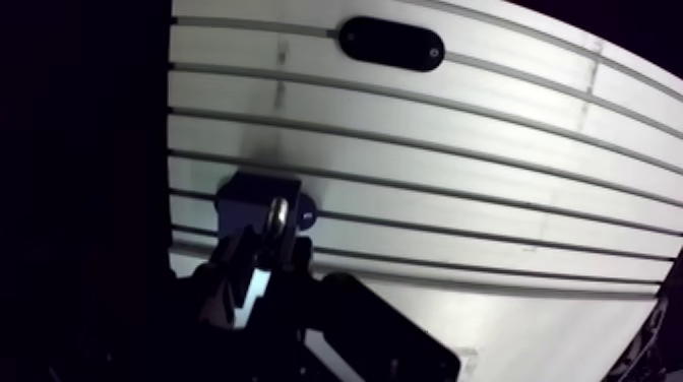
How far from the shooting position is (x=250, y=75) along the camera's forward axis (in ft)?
1.24

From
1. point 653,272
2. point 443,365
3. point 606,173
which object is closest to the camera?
point 443,365

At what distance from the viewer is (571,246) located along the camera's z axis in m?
0.47

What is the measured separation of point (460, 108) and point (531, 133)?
0.294 ft

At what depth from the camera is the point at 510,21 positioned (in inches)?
13.56

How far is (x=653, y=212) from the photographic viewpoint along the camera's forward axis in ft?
1.44

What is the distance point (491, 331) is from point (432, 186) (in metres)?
0.25

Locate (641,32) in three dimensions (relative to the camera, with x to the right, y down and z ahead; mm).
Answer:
(369, -206, 331)

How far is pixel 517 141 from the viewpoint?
40.1cm

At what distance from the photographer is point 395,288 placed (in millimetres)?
480

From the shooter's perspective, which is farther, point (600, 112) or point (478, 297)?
point (478, 297)

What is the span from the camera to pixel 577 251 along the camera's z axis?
0.47 meters

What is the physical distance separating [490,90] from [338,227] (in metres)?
0.23

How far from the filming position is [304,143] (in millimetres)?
407

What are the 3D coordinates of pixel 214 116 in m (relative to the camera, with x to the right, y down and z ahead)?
(-0.132, -0.092, 0.401)

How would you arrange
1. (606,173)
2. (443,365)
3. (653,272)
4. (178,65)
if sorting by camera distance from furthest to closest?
(653,272)
(606,173)
(178,65)
(443,365)

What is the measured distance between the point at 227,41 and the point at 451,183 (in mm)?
286

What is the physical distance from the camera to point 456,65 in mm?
366

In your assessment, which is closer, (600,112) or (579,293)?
(600,112)

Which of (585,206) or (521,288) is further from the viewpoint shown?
(521,288)

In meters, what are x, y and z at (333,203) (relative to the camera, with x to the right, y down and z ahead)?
(-0.004, 0.002, 0.439)

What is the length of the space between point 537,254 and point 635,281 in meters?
0.24

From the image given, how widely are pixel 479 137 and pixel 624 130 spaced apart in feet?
0.69
